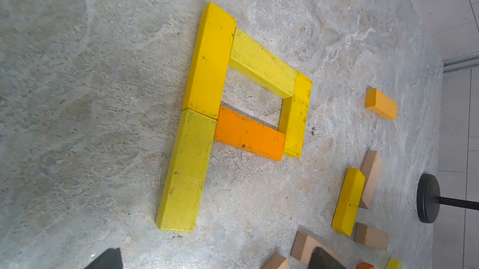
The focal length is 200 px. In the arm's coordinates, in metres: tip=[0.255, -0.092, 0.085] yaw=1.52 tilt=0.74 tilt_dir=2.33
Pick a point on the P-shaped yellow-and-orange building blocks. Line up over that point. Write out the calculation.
P-shaped yellow-and-orange building blocks: at (249, 134)
Going straight down, the gripper lands at: (171, 219)
Offset right in the picture ≈ 0.074 m
Offset up in the picture ≈ 0.061 m
Picture right, in the arm's axes = (cos(yaw), sin(yaw)) = (cos(1.52), sin(1.52)) = (0.051, 0.999)
Picture up, in the arm's axes = (-sin(yaw), cos(yaw)) = (-0.999, 0.051)
Move = offset right · picture right + offset up · picture up = 0.074 · (0.051, 0.999) + 0.061 · (-0.999, 0.051) = (-0.057, 0.077) m
Target = tip + move = (0.255, -0.092) + (-0.057, 0.077) = (0.198, -0.015) m
Distance to move = √((-0.057)² + 0.077²) = 0.096 m
Already lined up (within 0.02 m)? 0.096 ≥ 0.02, so no
